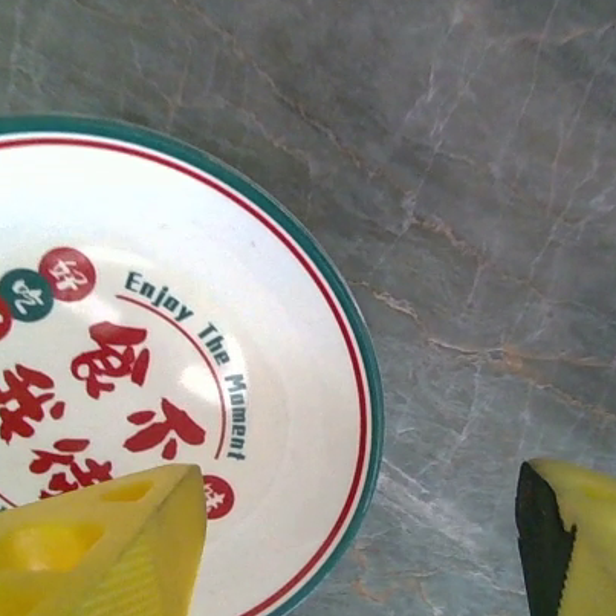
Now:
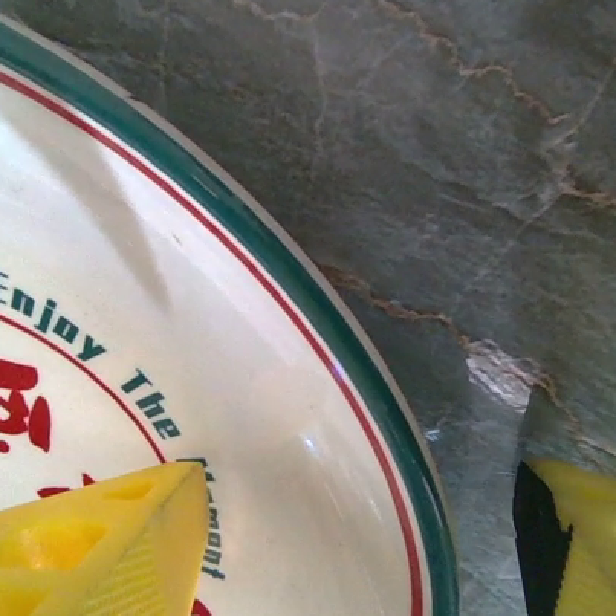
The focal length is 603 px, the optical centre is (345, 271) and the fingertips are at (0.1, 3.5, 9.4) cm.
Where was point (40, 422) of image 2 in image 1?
[141, 365]
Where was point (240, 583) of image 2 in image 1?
[256, 462]
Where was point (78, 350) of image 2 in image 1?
[176, 315]
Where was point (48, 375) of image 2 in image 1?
[153, 333]
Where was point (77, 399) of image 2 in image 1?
[168, 346]
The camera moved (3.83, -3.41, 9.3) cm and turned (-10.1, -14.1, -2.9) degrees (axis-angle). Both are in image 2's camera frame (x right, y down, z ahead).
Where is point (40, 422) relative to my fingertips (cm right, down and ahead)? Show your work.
In image 1: (141, 365)
Lens distortion: small
Without the rotation = (141, 365) rotated by (10.1, 14.1, 2.9) degrees = (297, 249)
Disparity in x = 297 - 40 = 257 px
Pixels from centre = 297 - 345 = -48 px
Depth = (focal length * move right - pixels from centre * move ahead) / disparity = (603 * 3.83 - (-48) * 9.3) / 257 = (2309.49 - (-446.4)) / 257 = 2755.89 / 257 = 10.7 cm
Right of the camera = (x - centre x) * depth / focal length = (40 - 345) * 10.7 / 603 = -5.4 cm
Down from the camera = (y - centre y) * depth / focal length = (422 - 271) * 10.7 / 603 = 2.7 cm
Offset = (right, down, depth) - fingertips = (-5.4, 2.7, 10.7) - (0.1, 3.5, 9.4) = (-5.5, -0.8, 1.3) cm
Between the fingers? no
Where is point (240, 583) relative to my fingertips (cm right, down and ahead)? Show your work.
In image 1: (256, 462)
Lens distortion: small
Without the rotation = (256, 462) rotated by (10.1, 14.1, 2.9) degrees = (400, 348)
Disparity in y = 348 - 583 = -235 px
Pixels from centre = 348 - 271 = 77 px
Depth = (focal length * move down - pixels from centre * move ahead) / disparity = (603 * (-3.41) - 77 * 9.3) / (-235) = (-2056.23 - 716.1) / (-235) = -2772.33 / (-235) = 11.8 cm
Right of the camera = (x - centre x) * depth / focal length = (240 - 345) * 11.8 / 603 = -2.1 cm
Down from the camera = (y - centre y) * depth / focal length = (583 - 271) * 11.8 / 603 = 6.1 cm
Offset = (right, down, depth) - fingertips = (-2.1, 6.1, 11.8) - (0.1, 3.5, 9.4) = (-2.2, 2.6, 2.4) cm
Between the fingers? no
